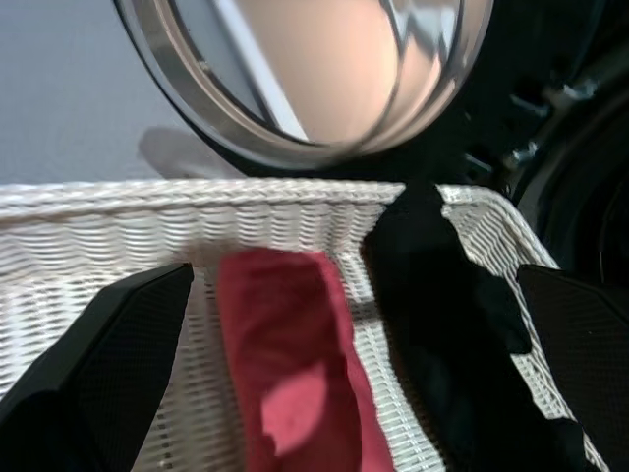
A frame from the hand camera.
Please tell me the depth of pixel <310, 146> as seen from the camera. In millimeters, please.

312

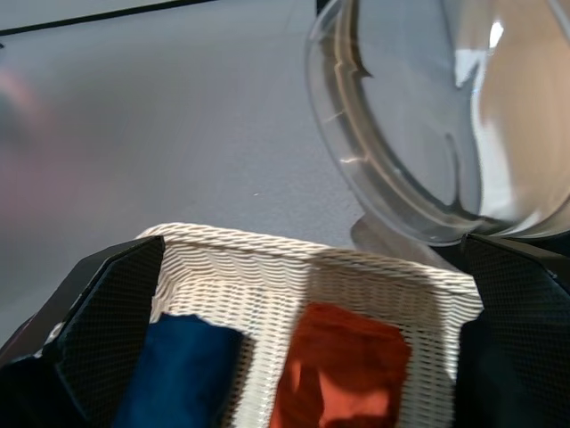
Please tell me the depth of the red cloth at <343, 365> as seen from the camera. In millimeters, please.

254

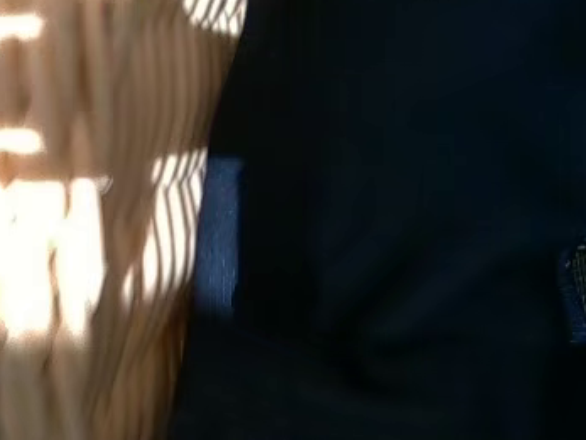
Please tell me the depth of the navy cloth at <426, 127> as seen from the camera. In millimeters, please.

106

